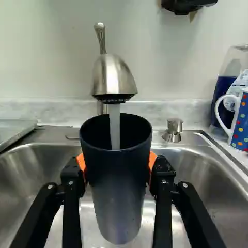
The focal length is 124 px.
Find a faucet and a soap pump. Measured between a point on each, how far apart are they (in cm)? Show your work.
Faucet: at (114, 77), depth ≈ 12.2 cm
Soap pump: at (173, 130), depth ≈ 34.8 cm
Difference across the image ≈ 17.1 cm
Depth difference = 34.8 − 12.2 = 22.6 cm
Distance = √(difference across the image² + depth difference²) = √(17.1² + 22.6²) = 28.3 cm
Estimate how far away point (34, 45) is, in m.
0.387
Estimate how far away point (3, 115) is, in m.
0.474
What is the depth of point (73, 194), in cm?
11.1
